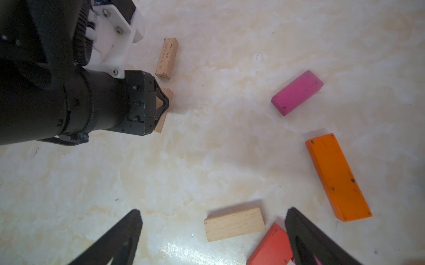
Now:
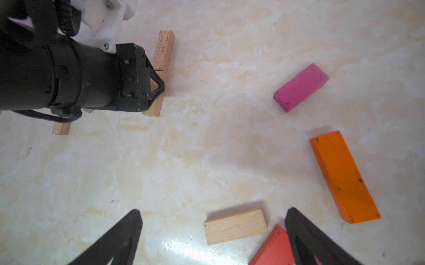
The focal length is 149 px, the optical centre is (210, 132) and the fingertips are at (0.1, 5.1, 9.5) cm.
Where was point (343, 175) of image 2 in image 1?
[336, 175]
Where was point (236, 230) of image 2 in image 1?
[235, 227]
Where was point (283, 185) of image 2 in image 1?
[280, 185]
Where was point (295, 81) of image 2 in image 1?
[292, 86]
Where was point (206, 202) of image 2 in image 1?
[206, 201]
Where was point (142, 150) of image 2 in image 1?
[146, 150]
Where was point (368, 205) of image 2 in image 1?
[360, 203]
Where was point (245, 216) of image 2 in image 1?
[244, 214]
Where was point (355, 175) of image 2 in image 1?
[348, 175]
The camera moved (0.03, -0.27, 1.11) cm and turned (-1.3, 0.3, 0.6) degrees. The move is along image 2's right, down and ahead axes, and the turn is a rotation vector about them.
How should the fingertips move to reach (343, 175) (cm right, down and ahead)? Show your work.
In image 1: (336, 175)
Lens distortion: small
With the camera's turn undone = (336, 175) rotated by (1.3, -0.3, -0.6) degrees = (334, 170)
Shift in x = 334 - 343 = -9 px, too small to triangulate
Depth by eye ~ 16.2 cm
Right of the camera ~ 14.5 cm
Down from the camera ~ 4.4 cm
From the fingertips = (right, down, depth) - fingertips = (14.5, 4.4, 16.2) - (0.1, 5.1, 9.5) = (14.4, -0.7, 6.7) cm
Between the fingers? no
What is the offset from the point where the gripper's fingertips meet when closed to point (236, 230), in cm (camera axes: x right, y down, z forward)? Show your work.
In image 1: (235, 227)
Lens distortion: small
With the camera's turn undone = (235, 227) rotated by (1.3, -0.3, -0.6) degrees = (235, 222)
Shift in y = 222 - 230 = -8 px, too small to triangulate
Depth by eye ~ 18.0 cm
Right of the camera ~ 3.2 cm
Down from the camera ~ 11.0 cm
From the fingertips = (right, down, depth) - fingertips = (3.2, 11.0, 18.0) - (0.1, 5.1, 9.5) = (3.1, 5.9, 8.5) cm
Between the fingers? no
